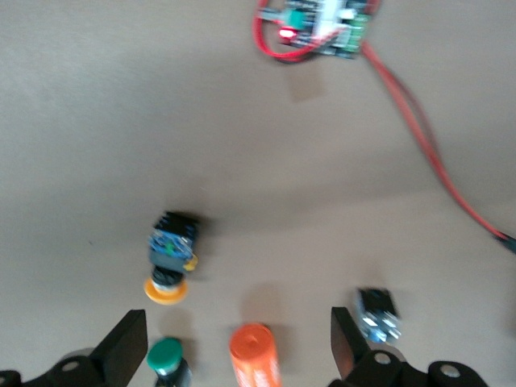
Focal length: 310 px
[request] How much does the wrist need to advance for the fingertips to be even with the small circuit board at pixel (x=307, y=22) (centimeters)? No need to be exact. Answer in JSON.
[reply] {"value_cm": 4}
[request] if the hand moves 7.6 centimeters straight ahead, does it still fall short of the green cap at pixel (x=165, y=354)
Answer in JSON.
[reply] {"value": true}
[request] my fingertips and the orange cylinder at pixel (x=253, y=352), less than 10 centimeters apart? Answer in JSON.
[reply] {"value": false}
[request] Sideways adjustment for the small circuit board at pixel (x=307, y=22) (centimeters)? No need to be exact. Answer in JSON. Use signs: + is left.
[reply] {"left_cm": -4}
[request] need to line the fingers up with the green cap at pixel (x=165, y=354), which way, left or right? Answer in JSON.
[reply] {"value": "left"}
